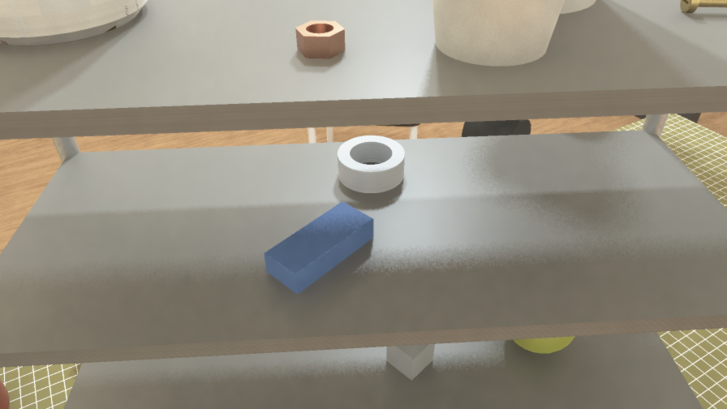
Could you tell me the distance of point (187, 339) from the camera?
0.976ft

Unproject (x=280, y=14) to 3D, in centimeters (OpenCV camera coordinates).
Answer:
(-4.4, -10.1, 29.0)

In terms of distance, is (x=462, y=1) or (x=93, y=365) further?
(x=93, y=365)

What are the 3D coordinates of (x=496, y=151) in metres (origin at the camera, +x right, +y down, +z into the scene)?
(0.108, -0.043, 0.444)

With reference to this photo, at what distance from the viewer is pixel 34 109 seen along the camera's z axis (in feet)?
0.682

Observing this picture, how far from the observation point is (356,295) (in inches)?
12.65

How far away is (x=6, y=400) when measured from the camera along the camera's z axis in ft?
1.925

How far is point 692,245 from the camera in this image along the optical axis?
0.352m

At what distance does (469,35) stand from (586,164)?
0.241 meters

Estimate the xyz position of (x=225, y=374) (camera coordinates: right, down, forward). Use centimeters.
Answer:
(-11.3, 13.8, 44.5)

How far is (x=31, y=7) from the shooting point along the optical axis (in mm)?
244

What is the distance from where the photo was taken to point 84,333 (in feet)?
0.990

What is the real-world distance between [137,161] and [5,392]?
0.352 meters

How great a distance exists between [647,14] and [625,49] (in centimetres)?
5.5

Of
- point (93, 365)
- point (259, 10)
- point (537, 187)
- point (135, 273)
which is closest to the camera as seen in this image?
point (259, 10)

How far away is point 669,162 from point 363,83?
12.45 inches

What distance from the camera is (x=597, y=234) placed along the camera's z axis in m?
0.362

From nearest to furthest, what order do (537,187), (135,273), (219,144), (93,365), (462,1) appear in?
1. (462,1)
2. (135,273)
3. (537,187)
4. (93,365)
5. (219,144)

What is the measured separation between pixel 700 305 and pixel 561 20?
180 millimetres

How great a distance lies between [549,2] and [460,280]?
0.556 feet

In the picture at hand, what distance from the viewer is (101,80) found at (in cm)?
22.8

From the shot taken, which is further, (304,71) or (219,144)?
(219,144)
